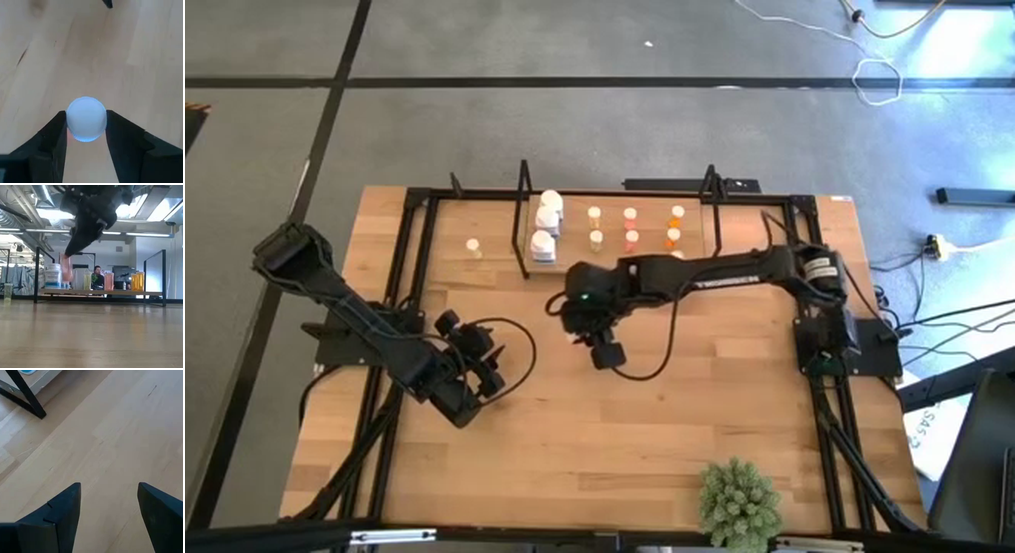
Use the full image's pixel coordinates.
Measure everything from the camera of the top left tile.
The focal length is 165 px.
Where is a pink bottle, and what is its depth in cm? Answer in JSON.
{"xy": [86, 120], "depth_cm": 9.4}
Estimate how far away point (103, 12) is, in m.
0.255
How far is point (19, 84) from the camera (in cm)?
22.3
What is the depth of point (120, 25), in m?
0.250
